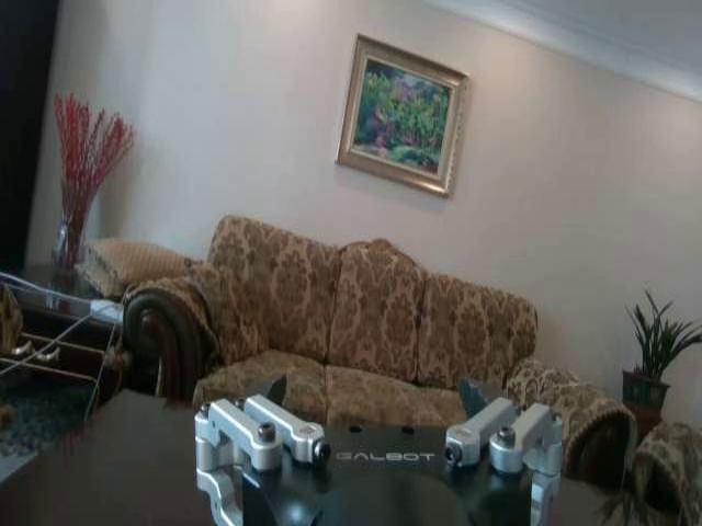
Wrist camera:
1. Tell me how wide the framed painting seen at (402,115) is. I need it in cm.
81.0 cm
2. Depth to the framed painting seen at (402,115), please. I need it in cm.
238.7 cm
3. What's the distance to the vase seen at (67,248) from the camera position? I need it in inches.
77.6 in
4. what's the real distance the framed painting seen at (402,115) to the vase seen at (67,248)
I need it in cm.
207.8 cm
